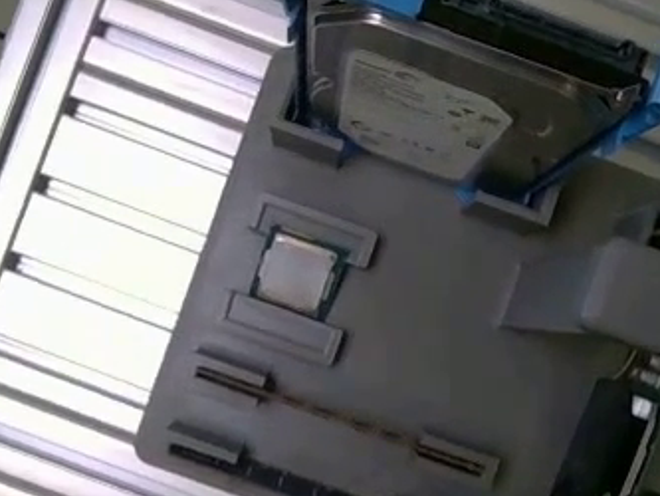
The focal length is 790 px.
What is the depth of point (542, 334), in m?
0.367
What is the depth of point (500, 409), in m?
0.367
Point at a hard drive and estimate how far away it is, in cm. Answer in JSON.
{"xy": [478, 90], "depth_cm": 24.2}
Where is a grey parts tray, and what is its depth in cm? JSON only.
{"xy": [343, 383], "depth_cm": 36.6}
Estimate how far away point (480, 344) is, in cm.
36.7
